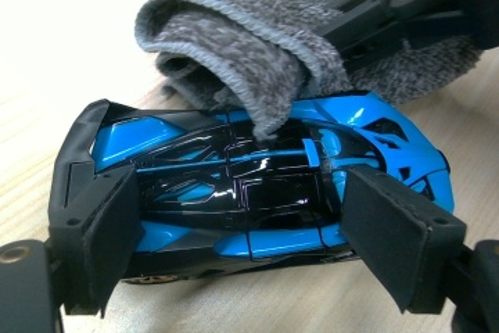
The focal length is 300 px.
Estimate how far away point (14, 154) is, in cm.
14.7
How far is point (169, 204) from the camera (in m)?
0.10
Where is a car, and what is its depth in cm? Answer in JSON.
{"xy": [241, 197], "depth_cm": 9.9}
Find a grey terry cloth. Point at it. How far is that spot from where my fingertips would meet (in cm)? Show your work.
Where the fingertips would meet: pixel (237, 186), depth ≈ 11.4 cm
Grey terry cloth: pixel (246, 58), depth ≈ 10.2 cm
Forward = object depth − fingertip depth = 10.2 − 11.4 = -1.2 cm
Right of the fingertips ≈ 0.2 cm
Down from the fingertips ≈ -4.4 cm
Straight-line distance = √(forward² + right² + down²) = √((-1.2)² + 0.2² + (-4.4)²) = 4.6 cm
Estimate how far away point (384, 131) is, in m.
0.12
